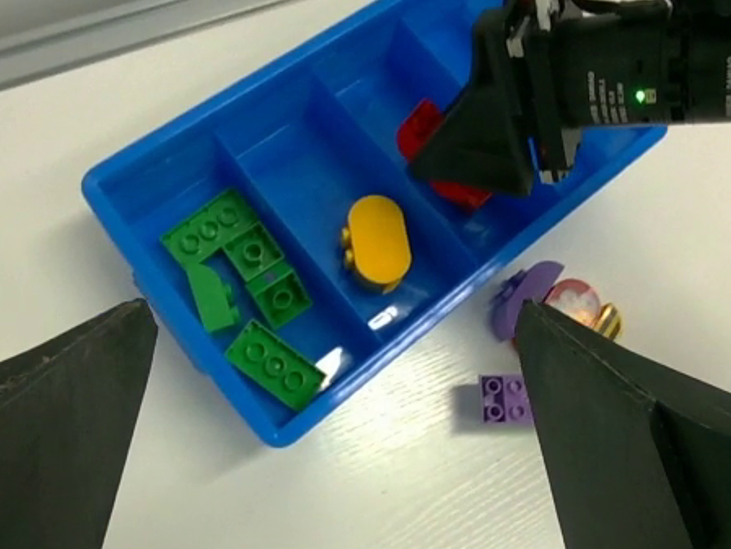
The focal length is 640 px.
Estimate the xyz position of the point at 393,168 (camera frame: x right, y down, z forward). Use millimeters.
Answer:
(19, -73, 435)

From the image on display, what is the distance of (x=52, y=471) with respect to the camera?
0.104m

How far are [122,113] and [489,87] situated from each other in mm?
292

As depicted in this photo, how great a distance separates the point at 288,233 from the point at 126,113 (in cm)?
17.4

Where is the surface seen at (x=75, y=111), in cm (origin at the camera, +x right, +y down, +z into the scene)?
(-21.8, -12.2, 46.9)

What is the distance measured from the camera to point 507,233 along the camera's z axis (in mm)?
483

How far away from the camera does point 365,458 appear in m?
0.433

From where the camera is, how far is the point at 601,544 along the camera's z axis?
103 millimetres

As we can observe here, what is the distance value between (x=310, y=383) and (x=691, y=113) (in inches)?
10.89

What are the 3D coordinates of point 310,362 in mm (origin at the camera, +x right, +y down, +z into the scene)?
(-37, 58, 430)

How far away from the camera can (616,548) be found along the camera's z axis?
0.318 feet

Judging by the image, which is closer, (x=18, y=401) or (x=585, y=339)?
(x=18, y=401)

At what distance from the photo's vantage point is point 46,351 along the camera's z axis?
0.110m

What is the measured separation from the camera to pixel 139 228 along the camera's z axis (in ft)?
1.452

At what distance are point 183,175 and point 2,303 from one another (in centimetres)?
14.8

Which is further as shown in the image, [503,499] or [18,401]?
[503,499]

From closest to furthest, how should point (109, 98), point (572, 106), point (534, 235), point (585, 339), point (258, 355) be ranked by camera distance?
point (585, 339), point (572, 106), point (534, 235), point (258, 355), point (109, 98)

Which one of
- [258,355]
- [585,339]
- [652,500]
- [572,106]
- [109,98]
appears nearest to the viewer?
[652,500]

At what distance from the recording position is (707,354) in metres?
0.488

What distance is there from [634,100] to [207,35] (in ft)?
1.134

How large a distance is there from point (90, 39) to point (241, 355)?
0.282m

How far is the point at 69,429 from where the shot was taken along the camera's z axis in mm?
109

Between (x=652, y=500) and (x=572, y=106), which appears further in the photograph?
(x=572, y=106)
